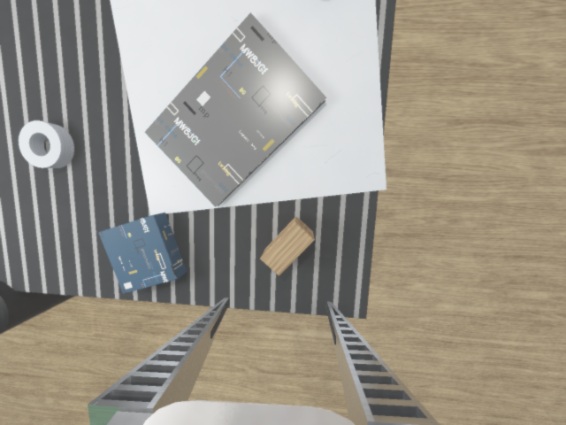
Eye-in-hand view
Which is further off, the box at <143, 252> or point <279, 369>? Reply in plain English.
Point <279, 369> is more distant.
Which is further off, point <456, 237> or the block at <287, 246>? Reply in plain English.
Point <456, 237> is more distant.
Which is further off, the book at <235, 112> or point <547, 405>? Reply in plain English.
Point <547, 405> is more distant.
